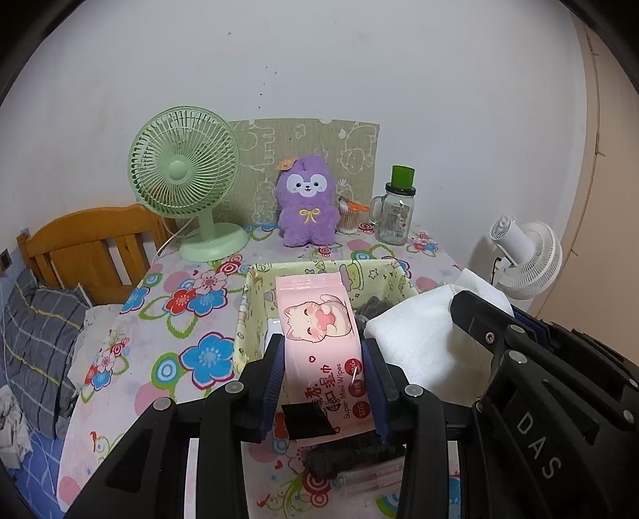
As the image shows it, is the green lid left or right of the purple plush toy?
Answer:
right
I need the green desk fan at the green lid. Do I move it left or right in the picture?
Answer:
right
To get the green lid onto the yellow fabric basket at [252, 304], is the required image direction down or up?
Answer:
down
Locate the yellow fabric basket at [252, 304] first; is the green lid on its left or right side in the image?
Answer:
right
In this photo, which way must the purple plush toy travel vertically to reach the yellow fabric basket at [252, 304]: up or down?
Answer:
down
